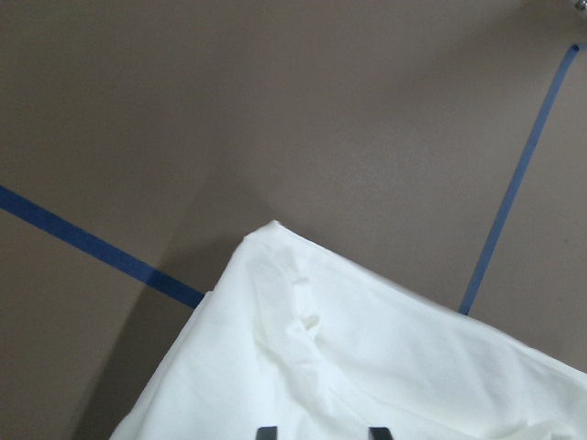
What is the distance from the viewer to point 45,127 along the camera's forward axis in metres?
0.226

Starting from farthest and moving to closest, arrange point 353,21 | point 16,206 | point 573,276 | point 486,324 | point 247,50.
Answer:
point 573,276, point 486,324, point 353,21, point 247,50, point 16,206

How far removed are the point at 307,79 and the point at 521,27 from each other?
207 millimetres

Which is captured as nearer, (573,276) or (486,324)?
(486,324)

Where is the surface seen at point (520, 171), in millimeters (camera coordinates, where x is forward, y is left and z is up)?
(347, -184, 41)

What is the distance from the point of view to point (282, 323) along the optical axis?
256 millimetres

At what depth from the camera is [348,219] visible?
28.7 centimetres

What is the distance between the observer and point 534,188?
0.352m

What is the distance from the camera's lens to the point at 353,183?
0.953ft

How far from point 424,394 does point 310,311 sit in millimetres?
106

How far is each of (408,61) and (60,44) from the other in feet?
0.742

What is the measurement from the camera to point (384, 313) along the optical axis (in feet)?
0.929

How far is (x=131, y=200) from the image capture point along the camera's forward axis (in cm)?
23.9

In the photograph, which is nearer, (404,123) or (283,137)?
(283,137)

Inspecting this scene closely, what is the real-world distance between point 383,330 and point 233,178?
0.140 meters

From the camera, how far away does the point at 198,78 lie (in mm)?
256

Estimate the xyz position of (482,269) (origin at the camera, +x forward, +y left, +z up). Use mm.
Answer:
(327, -145, -36)

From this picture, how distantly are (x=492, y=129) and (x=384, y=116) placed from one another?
0.100 meters

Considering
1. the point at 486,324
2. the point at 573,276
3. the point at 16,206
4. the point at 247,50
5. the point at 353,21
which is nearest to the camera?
the point at 16,206

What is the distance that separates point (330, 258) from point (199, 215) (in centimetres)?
8.5

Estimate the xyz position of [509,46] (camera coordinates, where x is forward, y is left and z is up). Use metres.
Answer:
(0.349, -0.177, 0.145)

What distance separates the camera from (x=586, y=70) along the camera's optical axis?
381mm

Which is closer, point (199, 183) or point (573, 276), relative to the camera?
point (199, 183)
